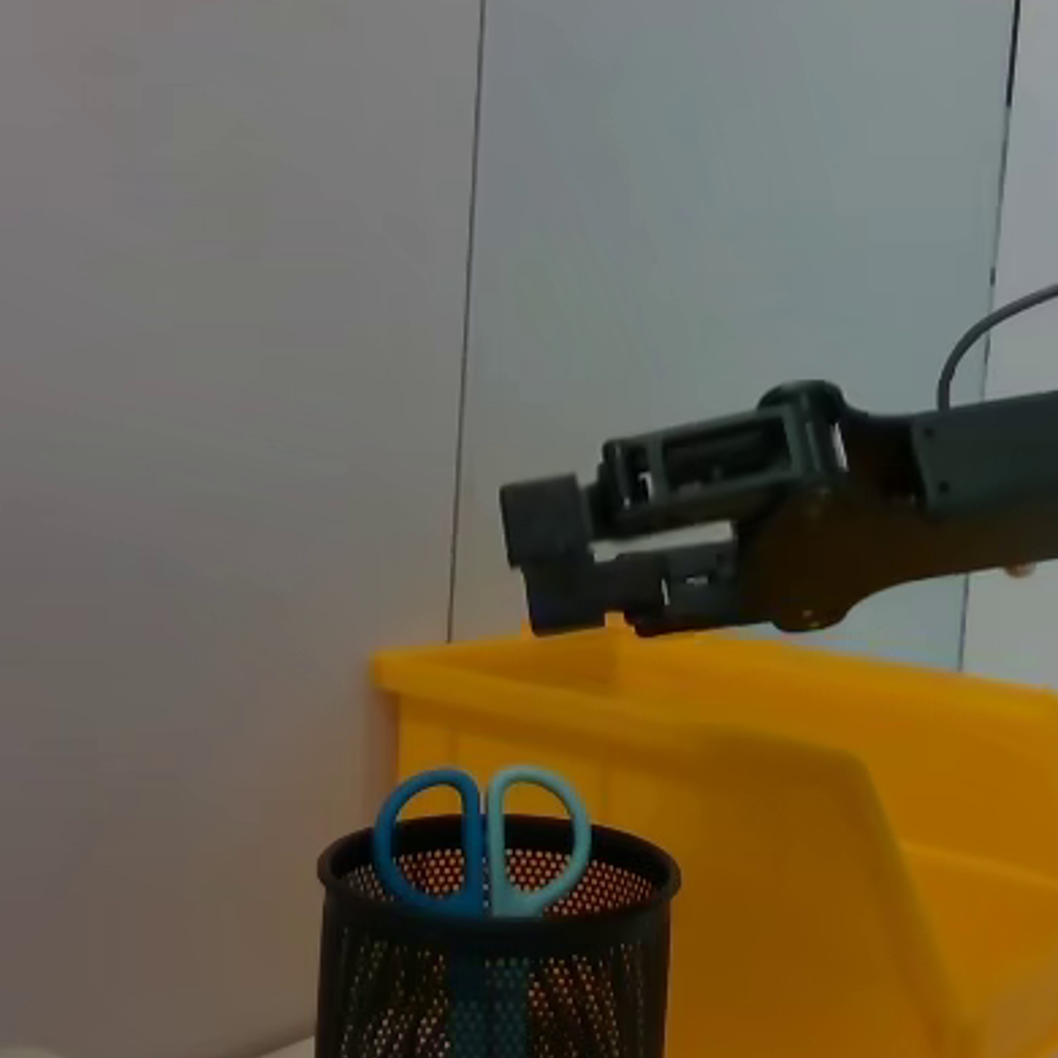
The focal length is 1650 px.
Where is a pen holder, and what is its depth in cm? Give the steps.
Position in the image: (495, 999)
Edges: (318, 994), (665, 994)
Size in the image = 665 − 318 = 347 px
Physical size ≈ 7.7 cm
Distance = focal length × physical size ÷ size in the image = 1650 × 7.7 ÷ 347 = 36.6 cm
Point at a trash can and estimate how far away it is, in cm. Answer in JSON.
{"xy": [779, 888], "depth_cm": 46.1}
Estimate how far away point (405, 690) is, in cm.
53.5
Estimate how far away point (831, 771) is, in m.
0.45
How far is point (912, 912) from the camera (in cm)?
43.6
